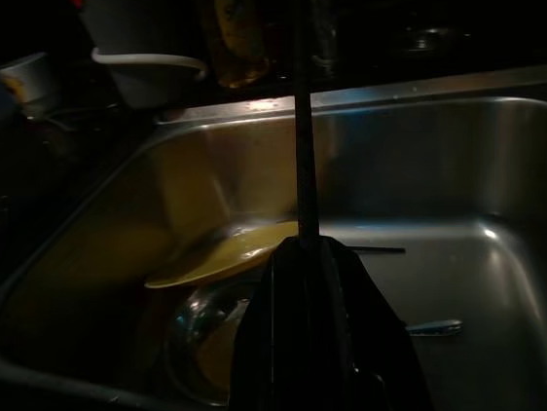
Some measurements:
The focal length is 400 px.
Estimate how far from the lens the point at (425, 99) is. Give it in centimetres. 40.9 centimetres.
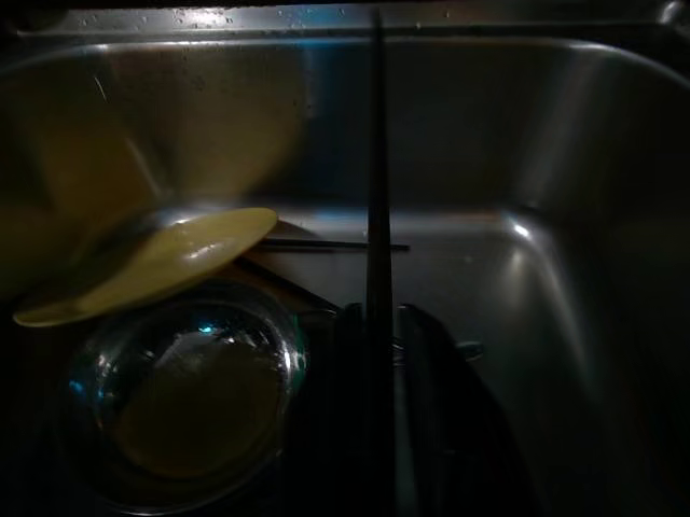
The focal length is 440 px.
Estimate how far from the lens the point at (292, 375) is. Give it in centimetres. 28.9 centimetres.
